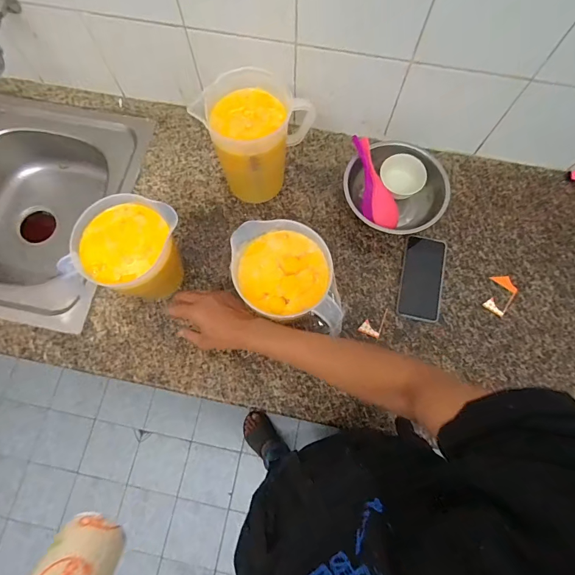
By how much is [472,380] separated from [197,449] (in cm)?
110.8

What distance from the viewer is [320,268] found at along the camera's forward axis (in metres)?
0.558

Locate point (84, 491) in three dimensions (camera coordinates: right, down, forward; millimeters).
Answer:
(-755, 761, 1354)

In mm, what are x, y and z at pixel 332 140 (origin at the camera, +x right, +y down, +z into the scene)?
(100, -329, 812)

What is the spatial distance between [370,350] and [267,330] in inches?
6.05

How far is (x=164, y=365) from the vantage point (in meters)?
0.675

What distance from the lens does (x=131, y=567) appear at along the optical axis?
4.277 ft

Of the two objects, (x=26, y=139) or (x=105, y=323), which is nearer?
(x=105, y=323)

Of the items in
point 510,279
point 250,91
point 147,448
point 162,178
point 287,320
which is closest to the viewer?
point 287,320

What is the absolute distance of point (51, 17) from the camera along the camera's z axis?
0.690 m

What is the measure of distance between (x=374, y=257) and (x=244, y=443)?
99.0cm

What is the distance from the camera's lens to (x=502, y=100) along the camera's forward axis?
26.52 inches

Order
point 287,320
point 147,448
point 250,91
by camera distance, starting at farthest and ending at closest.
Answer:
point 147,448 > point 250,91 > point 287,320

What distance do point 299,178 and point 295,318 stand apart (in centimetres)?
37.5

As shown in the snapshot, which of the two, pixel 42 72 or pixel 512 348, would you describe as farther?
pixel 42 72

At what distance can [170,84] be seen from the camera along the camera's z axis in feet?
2.593

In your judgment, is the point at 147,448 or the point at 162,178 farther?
the point at 147,448

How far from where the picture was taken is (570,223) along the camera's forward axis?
0.749 meters

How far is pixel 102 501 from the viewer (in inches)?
52.83

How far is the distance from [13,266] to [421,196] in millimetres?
950

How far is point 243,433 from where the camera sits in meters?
1.403

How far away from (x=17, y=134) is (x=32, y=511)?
131.4 cm

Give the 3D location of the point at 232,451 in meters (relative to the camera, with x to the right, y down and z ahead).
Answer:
(-0.211, 0.626, 1.393)
